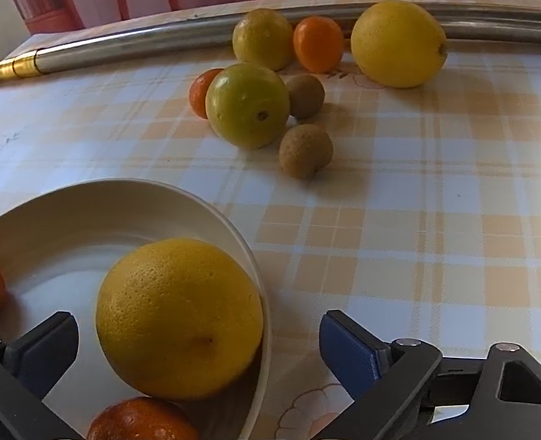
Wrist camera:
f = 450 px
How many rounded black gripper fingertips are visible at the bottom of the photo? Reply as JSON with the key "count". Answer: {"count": 2}
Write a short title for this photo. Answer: Fruit on a checked tablecloth
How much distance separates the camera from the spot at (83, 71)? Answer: 461 mm
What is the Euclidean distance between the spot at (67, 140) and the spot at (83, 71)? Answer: 141 mm
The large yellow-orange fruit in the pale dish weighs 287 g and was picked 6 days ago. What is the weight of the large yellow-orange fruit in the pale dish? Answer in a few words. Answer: 287 g
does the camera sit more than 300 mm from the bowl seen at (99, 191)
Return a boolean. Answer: False
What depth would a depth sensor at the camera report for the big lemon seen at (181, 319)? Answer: 117 mm
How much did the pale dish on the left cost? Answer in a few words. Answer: Can't tell from the photo
